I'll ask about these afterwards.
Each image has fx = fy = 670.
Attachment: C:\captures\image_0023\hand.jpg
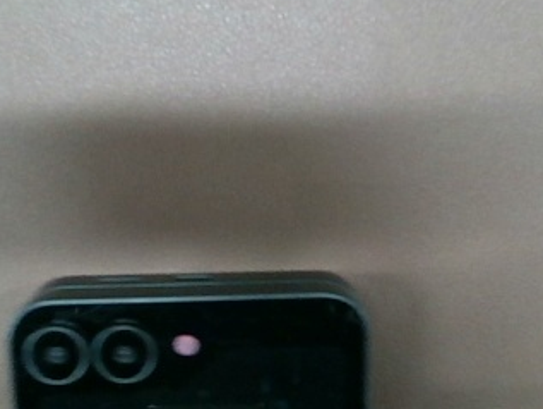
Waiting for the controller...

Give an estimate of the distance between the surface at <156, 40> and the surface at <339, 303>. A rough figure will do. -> 6cm
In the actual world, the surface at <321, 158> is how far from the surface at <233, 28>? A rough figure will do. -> 3cm
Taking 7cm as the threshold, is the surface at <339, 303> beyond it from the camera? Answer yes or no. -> yes
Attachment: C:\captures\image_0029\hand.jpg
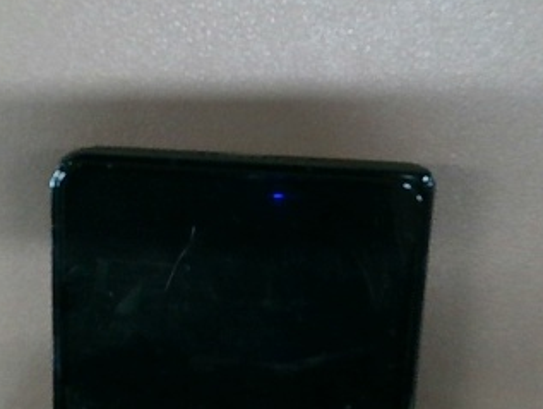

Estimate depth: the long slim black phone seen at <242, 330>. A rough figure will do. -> 12cm
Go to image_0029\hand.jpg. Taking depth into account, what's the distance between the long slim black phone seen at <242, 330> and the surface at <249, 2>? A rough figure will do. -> 6cm
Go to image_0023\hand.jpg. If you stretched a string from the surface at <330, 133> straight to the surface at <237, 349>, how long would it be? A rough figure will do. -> 5cm
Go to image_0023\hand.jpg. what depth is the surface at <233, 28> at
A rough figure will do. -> 13cm
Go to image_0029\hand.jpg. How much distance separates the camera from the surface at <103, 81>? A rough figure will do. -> 12cm
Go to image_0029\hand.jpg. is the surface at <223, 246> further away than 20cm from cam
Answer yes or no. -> no
